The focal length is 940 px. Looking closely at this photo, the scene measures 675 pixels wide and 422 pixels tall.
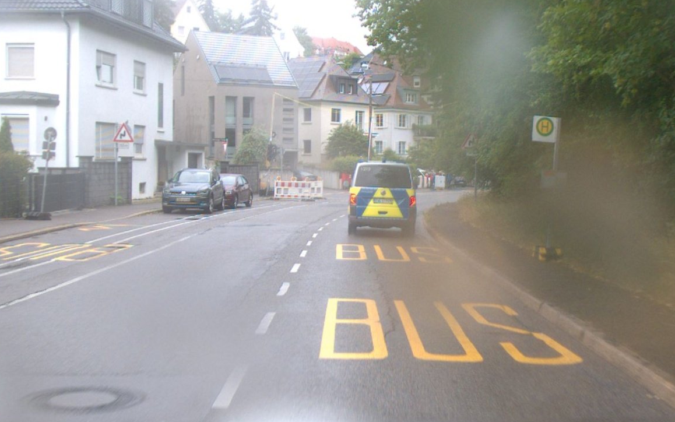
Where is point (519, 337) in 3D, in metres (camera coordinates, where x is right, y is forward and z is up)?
(1.86, 9.62, -1.23)

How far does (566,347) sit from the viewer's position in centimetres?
898

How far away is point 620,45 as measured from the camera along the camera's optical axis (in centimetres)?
1604

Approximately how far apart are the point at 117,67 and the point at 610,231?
99.1 ft

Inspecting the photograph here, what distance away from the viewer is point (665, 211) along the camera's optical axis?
16.2 m

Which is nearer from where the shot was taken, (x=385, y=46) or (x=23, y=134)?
(x=23, y=134)

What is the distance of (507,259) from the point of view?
17.0m

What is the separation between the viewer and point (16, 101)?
37.7 meters

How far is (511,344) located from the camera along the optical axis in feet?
30.1

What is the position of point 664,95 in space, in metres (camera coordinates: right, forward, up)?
(5.81, 16.49, 1.95)

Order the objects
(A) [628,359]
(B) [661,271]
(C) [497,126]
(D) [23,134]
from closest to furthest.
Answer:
(A) [628,359] → (B) [661,271] → (C) [497,126] → (D) [23,134]

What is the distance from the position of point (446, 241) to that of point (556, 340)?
13662 millimetres

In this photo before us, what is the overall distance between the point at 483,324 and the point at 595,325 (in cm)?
136

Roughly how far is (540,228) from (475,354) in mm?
12184

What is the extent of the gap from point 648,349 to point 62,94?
33877 millimetres

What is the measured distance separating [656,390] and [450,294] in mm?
5899

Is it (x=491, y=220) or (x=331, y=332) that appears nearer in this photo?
(x=331, y=332)

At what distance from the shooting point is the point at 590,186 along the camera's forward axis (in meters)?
21.5

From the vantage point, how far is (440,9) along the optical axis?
110ft

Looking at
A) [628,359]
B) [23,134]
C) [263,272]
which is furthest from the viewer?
[23,134]

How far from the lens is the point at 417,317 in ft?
35.3

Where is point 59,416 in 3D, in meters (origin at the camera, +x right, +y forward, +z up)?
(-1.75, 6.06, -1.23)

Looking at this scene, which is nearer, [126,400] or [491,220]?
[126,400]
